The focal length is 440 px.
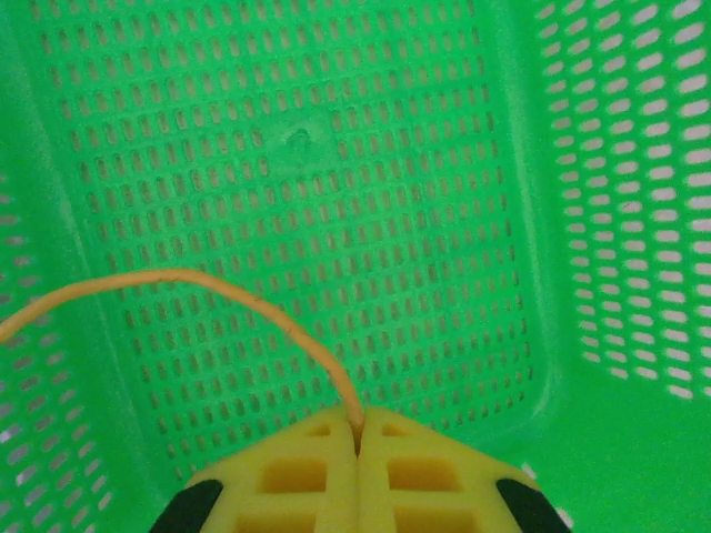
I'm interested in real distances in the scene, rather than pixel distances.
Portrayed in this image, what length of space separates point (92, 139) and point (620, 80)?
0.624 ft

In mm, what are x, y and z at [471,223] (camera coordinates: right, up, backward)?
(53, 19, -190)

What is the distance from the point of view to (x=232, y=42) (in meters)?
0.17

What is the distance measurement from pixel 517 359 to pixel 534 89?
0.12 m

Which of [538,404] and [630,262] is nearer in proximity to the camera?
[630,262]

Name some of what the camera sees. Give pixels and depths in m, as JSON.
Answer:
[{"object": "green basket", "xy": [333, 144], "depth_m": 0.177}]

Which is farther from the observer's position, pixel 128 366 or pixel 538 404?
pixel 538 404

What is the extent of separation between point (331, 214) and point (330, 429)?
0.11 meters

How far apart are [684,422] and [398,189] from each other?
136 mm

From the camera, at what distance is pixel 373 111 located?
0.18 m

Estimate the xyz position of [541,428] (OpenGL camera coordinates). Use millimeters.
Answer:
(90, -75, -204)

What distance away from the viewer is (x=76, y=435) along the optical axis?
0.502 ft

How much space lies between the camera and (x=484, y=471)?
65 millimetres

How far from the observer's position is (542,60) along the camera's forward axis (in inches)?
6.76

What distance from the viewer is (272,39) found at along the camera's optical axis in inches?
6.62

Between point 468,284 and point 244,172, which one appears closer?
point 244,172

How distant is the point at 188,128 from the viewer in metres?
0.17

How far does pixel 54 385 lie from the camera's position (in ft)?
0.49
